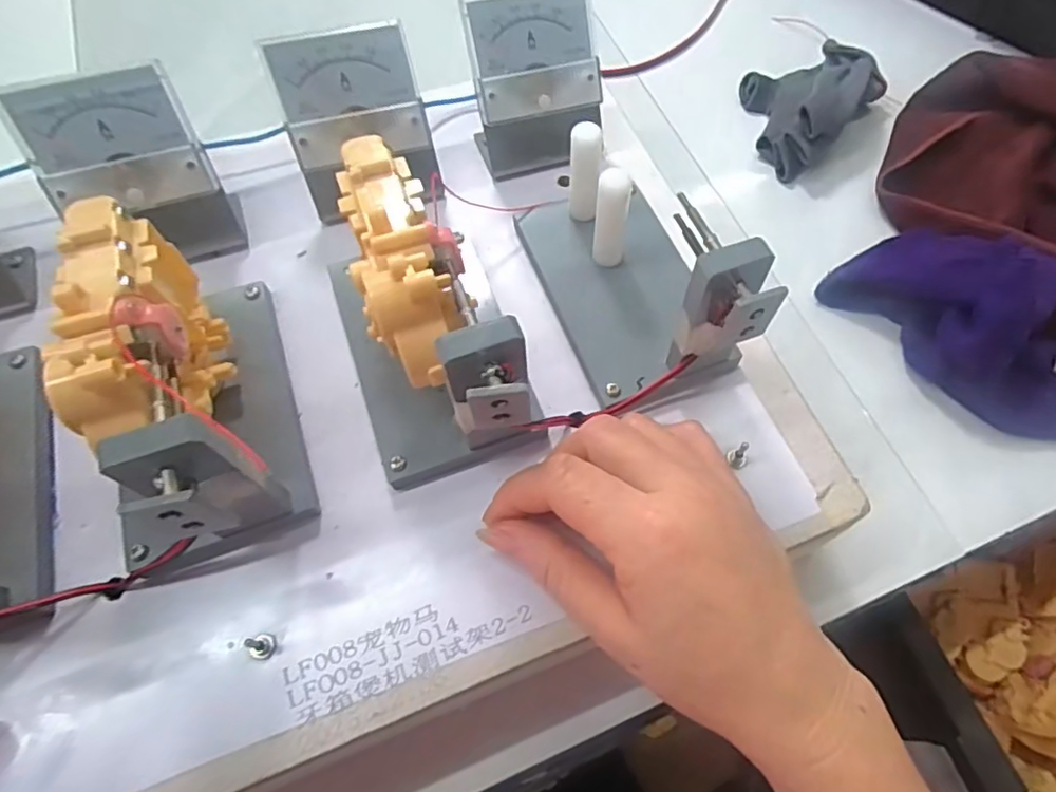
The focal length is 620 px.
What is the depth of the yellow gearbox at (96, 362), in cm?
22.6
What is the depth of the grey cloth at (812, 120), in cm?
45.5
